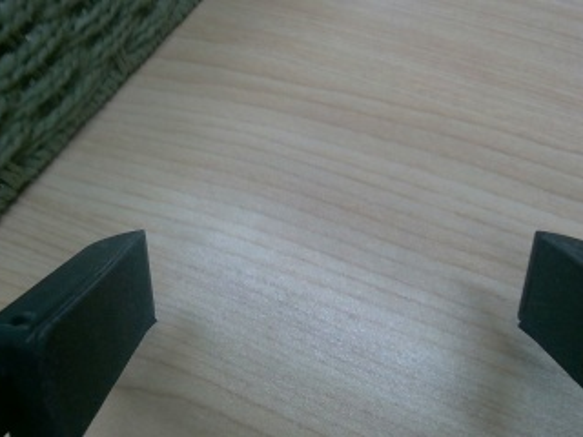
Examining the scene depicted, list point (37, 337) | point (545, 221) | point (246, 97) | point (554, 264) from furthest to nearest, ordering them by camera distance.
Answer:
point (246, 97), point (545, 221), point (554, 264), point (37, 337)

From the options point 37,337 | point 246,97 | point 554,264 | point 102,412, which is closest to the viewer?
point 37,337

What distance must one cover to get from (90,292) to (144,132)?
0.088 metres

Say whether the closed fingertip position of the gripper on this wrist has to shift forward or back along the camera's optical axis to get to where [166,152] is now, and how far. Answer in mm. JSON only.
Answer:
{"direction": "forward", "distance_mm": 23}

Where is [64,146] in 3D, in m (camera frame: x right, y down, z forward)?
(-0.078, -0.025, 0.137)

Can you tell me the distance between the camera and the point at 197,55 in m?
0.157

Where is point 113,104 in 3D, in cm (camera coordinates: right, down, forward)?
(-6.5, -4.2, 14.6)

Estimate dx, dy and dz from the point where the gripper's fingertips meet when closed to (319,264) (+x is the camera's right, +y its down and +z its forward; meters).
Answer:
(-0.003, 0.007, 0.002)

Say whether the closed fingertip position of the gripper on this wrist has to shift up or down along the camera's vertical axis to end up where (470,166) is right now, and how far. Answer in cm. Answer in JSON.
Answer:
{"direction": "up", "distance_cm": 2.3}

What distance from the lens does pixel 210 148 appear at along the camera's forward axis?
0.135 metres

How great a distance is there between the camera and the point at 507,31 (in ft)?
0.519

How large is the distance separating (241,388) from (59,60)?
0.111m

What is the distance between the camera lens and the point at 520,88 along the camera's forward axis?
143 mm

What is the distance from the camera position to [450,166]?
128 millimetres

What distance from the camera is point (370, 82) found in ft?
0.482

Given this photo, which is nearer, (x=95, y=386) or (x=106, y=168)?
(x=95, y=386)

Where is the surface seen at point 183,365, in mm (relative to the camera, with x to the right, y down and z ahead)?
(-28, 38, 102)

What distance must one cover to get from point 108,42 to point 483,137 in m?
0.132

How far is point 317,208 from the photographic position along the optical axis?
122 millimetres

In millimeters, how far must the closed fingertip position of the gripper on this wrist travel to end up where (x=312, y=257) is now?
8

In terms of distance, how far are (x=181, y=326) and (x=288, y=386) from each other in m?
0.033

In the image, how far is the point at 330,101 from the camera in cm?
14.3

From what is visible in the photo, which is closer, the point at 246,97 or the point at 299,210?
the point at 299,210

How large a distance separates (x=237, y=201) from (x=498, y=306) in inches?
3.19

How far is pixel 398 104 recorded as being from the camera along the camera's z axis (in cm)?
14.1

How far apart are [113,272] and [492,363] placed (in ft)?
0.302

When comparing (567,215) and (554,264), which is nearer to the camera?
(554,264)
